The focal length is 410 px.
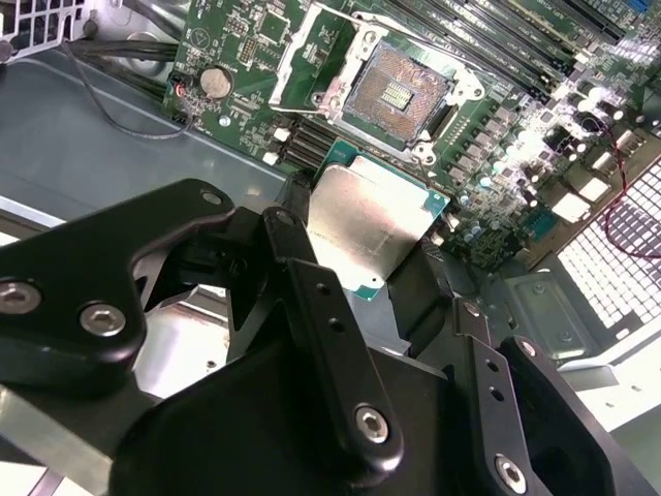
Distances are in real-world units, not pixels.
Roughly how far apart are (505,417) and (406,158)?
246 millimetres

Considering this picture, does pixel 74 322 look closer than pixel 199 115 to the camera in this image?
Yes

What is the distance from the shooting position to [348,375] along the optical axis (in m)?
0.07

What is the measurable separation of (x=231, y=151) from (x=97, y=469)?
10.71 inches

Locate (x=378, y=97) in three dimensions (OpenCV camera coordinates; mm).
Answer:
(34, -100, 279)

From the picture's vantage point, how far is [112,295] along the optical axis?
6.8 cm

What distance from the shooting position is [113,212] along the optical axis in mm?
85

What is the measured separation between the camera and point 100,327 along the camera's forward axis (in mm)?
62

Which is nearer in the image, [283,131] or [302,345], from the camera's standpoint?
[302,345]

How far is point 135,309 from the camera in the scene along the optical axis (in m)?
0.07

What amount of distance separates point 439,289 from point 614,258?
20.4 centimetres

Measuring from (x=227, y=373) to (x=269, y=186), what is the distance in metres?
0.24

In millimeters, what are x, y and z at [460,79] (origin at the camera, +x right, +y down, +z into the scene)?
(87, -110, 271)

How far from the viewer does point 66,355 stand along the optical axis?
0.06m

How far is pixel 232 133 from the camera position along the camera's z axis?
11.84 inches

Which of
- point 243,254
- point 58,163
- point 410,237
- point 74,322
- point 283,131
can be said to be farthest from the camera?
point 283,131

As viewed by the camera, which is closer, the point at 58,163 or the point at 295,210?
the point at 295,210

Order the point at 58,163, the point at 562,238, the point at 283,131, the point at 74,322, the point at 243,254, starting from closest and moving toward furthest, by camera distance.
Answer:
the point at 74,322 < the point at 243,254 < the point at 58,163 < the point at 283,131 < the point at 562,238

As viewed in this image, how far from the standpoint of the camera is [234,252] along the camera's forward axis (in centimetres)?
10.7

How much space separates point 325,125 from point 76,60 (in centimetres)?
18.1

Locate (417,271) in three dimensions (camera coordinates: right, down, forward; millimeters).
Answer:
(32, 9, 146)

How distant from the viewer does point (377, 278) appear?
0.526ft

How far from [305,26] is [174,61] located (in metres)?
0.10
